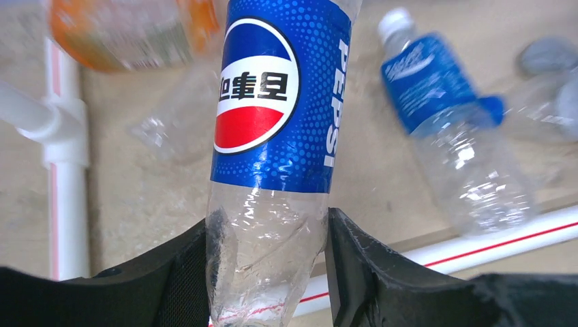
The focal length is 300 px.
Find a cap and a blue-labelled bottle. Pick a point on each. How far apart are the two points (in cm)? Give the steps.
Cap: at (396, 20), depth ~ 27.9 cm
Blue-labelled bottle: at (478, 183), depth ~ 23.9 cm
Gap in the image plane ~ 16.2 cm
Depth gap = 27.9 - 23.9 = 4.0 cm
Total distance = sqrt(gap in the image plane**2 + depth gap**2) = sqrt(16.2**2 + 4.0**2) = 16.7 cm
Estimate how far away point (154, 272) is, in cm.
7.2
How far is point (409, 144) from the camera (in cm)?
28.6
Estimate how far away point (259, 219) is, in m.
0.109
